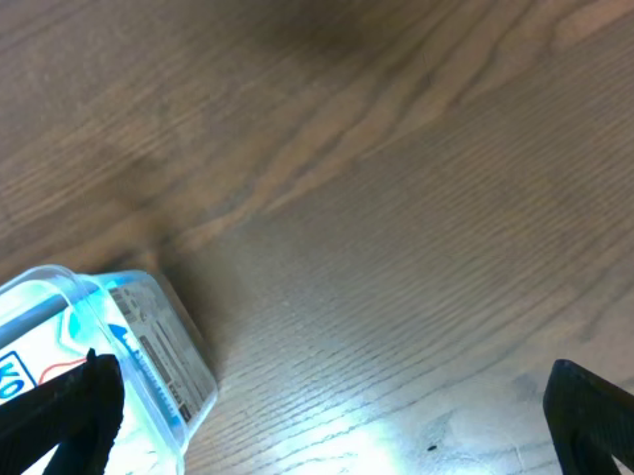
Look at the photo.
<question>From where the camera stands, is the spot at pixel (152, 290) or the spot at pixel (118, 403) closer?</question>
<answer>The spot at pixel (118, 403)</answer>
<question>If I'm looking through this camera, how far away is the spot at pixel (455, 247)?</question>
<answer>28.6cm</answer>
<question>The spot at pixel (564, 218) — depth?</question>
<answer>27.8cm</answer>
<question>The spot at pixel (564, 218) and the spot at pixel (152, 290): distance?</question>
<answer>28.1cm</answer>
<question>how far away is the spot at pixel (494, 380) from the camera in this shot</question>
<answer>28.6cm</answer>
<question>If I'm looking through this camera, how far away is the spot at pixel (19, 152)?</question>
<answer>31.7cm</answer>
